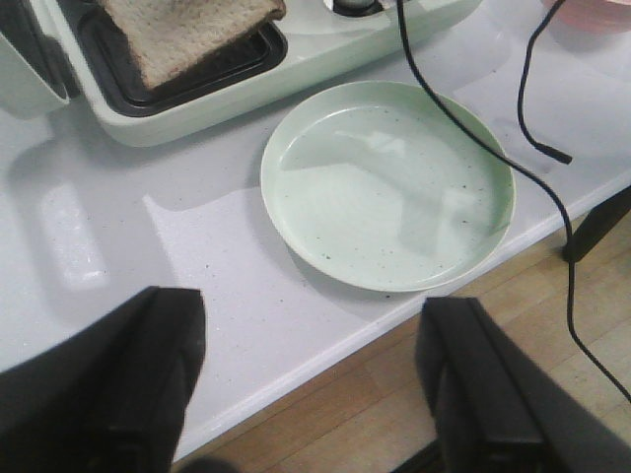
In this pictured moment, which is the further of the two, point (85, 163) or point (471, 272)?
point (85, 163)

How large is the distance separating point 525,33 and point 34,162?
1.474 feet

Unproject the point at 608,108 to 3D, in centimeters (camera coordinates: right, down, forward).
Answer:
(25.3, -9.1, 42.1)

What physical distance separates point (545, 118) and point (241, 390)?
1.077 ft

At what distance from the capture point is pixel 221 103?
35.0cm

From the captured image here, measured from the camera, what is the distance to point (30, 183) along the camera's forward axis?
1.217 feet

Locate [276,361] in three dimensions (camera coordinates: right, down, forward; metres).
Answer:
(-0.025, 0.094, 0.310)

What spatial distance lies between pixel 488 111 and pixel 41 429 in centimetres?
41.4

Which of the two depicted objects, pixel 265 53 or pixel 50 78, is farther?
pixel 265 53

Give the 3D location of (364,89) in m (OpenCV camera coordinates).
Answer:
(0.040, -0.104, 0.401)

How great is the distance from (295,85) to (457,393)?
1.063 feet

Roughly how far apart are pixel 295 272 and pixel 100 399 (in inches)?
10.32

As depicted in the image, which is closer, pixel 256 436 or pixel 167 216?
pixel 167 216

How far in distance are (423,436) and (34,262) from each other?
88.2cm

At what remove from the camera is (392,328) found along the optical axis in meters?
0.33

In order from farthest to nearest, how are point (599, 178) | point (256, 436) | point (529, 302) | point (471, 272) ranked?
1. point (529, 302)
2. point (256, 436)
3. point (599, 178)
4. point (471, 272)

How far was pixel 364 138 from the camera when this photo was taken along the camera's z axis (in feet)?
1.29

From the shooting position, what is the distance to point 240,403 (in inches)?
11.71

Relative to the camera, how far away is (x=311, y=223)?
353 mm

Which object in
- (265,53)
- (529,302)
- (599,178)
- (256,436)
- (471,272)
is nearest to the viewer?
(471,272)

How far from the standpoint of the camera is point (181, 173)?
14.87 inches

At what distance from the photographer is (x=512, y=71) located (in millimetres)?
442

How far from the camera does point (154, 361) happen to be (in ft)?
0.28
